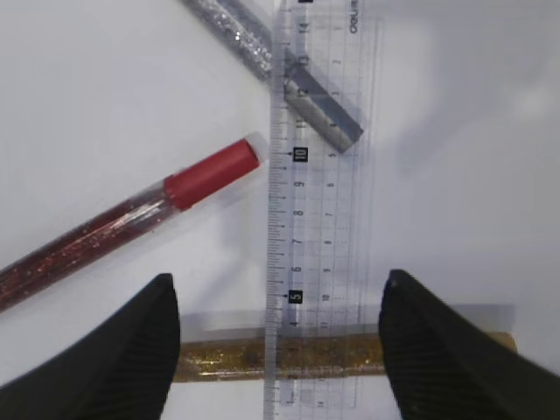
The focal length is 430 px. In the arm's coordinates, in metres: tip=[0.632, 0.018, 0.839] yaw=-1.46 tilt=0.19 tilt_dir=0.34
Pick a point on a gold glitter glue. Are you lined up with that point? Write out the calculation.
Gold glitter glue: pixel (323, 353)
Spot straight below the gripper: (279, 244)
Gap right in the picture: about 0.017 m
Gap up in the picture: about -0.041 m
Picture right, in the arm's axes = (cos(yaw), sin(yaw)) = (cos(-1.46), sin(-1.46)) = (0.111, -0.994)
Picture up, in the arm's axes = (-sin(yaw), cos(yaw)) = (0.994, 0.111)
Move = gap right * picture right + gap up * picture up = 0.017 * (0.111, -0.994) + (-0.041) * (0.994, 0.111) = (-0.039, -0.021) m
Goal = tip + move = (0.632, 0.018) + (-0.039, -0.021) = (0.593, -0.003) m
Length of the move = sqrt((-0.039)^2 + (-0.021)^2) = 0.044 m
Lined up (within 0.02 m)? 0.044 >= 0.02, so no
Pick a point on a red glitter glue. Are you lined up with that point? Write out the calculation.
Red glitter glue: pixel (122, 223)
Spot straight below the gripper: (279, 244)
Gap right in the picture: about -0.056 m
Gap up in the picture: about 0.006 m
Picture right, in the arm's axes = (cos(yaw), sin(yaw)) = (cos(-1.46), sin(-1.46)) = (0.111, -0.994)
Picture up, in the arm's axes = (-sin(yaw), cos(yaw)) = (0.994, 0.111)
Move = gap right * picture right + gap up * picture up = -0.056 * (0.111, -0.994) + 0.006 * (0.994, 0.111) = (0.000, 0.056) m
Goal = tip + move = (0.632, 0.018) + (0.000, 0.056) = (0.632, 0.074) m
Length of the move = sqrt(0.000^2 + 0.056^2) = 0.056 m
Lined up (within 0.02 m)? 0.056 >= 0.02, so no
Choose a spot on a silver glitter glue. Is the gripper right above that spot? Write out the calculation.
Silver glitter glue: pixel (262, 61)
Spot straight below the gripper: (279, 244)
Gap right in the picture: about -0.006 m
Gap up in the picture: about 0.062 m
Picture right, in the arm's axes = (cos(yaw), sin(yaw)) = (cos(-1.46), sin(-1.46)) = (0.111, -0.994)
Picture up, in the arm's axes = (-sin(yaw), cos(yaw)) = (0.994, 0.111)
Move = gap right * picture right + gap up * picture up = -0.006 * (0.111, -0.994) + 0.062 * (0.994, 0.111) = (0.061, 0.013) m
Goal = tip + move = (0.632, 0.018) + (0.061, 0.013) = (0.693, 0.031) m
Length of the move = sqrt(0.061^2 + 0.013^2) = 0.062 m
Lined up (within 0.02 m)? 0.062 >= 0.02, so no
